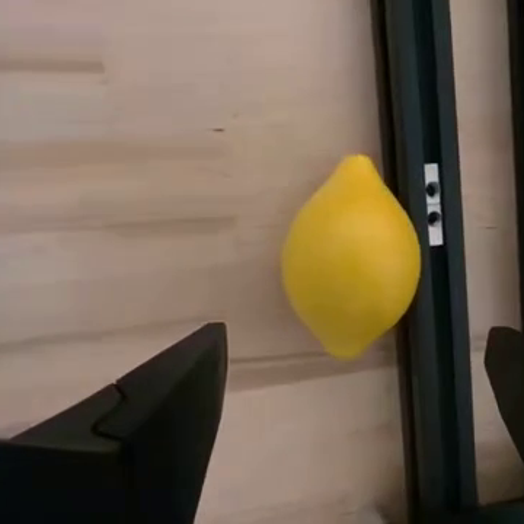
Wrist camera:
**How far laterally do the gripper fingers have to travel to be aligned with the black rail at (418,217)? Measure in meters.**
Right 0.027 m.

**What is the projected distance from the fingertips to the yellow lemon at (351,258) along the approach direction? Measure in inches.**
1.5 in.

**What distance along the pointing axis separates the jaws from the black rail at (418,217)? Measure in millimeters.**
61 mm.

